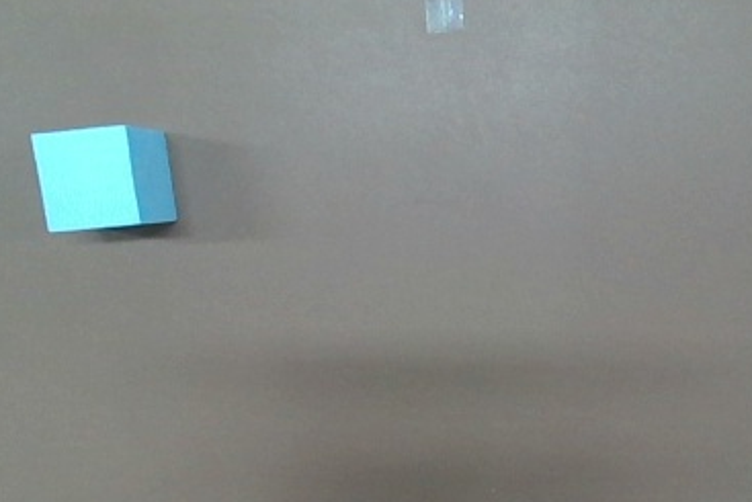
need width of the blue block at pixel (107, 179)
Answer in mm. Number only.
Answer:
77
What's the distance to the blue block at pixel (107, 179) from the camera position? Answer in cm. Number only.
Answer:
48.4
